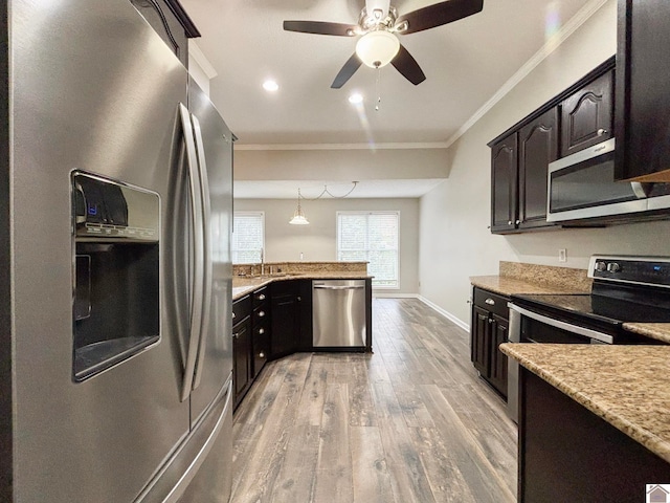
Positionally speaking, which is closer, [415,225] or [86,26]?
[86,26]

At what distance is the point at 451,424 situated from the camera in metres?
2.18

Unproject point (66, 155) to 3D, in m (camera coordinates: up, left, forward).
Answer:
(0.16, 0.44, 0.51)

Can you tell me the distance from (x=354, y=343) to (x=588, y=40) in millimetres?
3402

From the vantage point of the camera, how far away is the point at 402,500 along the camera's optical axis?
5.07ft

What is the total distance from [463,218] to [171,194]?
448 centimetres

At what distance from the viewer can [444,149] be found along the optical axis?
5.17 m

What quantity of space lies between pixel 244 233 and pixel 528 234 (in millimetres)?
6504

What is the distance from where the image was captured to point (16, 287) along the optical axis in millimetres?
441

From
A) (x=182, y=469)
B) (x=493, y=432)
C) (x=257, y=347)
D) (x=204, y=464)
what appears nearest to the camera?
(x=182, y=469)

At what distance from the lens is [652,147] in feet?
2.45

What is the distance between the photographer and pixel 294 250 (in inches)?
309

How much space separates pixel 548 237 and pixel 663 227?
93 cm

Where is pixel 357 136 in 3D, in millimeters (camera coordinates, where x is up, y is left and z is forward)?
(1786, -351, 4828)

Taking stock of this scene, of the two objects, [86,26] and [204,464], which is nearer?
[86,26]

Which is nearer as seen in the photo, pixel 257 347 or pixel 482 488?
pixel 482 488

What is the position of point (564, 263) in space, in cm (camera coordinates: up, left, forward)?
(-10, -189, 254)

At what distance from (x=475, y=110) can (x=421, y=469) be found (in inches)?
156

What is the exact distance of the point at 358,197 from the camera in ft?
24.8

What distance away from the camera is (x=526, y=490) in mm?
979

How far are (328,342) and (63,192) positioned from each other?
3.37 m

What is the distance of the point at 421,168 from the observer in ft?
17.1

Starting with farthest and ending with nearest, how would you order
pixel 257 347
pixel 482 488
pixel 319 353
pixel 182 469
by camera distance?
1. pixel 319 353
2. pixel 257 347
3. pixel 482 488
4. pixel 182 469
